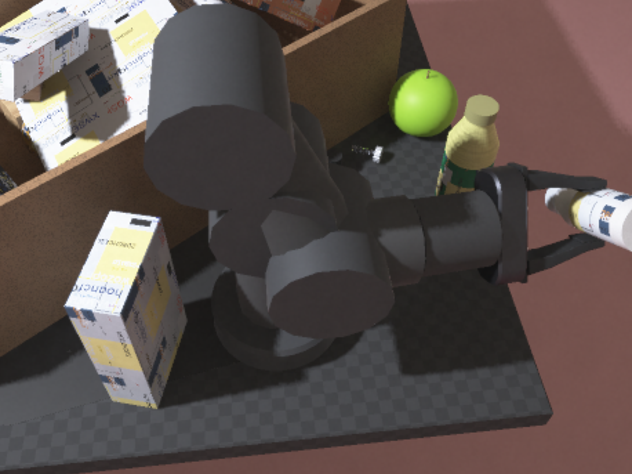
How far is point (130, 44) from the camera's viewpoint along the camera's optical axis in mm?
748

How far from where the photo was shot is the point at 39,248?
1.896ft

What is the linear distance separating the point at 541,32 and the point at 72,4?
205.2 centimetres

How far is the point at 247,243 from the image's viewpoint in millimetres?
484

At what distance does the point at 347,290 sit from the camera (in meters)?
0.484

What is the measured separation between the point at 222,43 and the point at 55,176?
0.212 metres

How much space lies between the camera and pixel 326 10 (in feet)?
2.309

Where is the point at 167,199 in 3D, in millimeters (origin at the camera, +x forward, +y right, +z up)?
(656, -146, 37)

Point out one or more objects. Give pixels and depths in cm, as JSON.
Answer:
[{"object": "bottle", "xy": [611, 217], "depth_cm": 53.4}, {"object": "box", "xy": [22, 55], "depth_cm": 60.6}]

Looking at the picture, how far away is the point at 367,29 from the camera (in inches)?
27.95

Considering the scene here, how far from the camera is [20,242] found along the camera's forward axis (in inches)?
22.00

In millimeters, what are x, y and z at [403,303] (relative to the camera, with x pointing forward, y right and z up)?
(672, 87, -66)

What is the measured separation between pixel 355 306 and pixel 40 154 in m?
0.409

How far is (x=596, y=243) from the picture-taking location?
57.8 centimetres
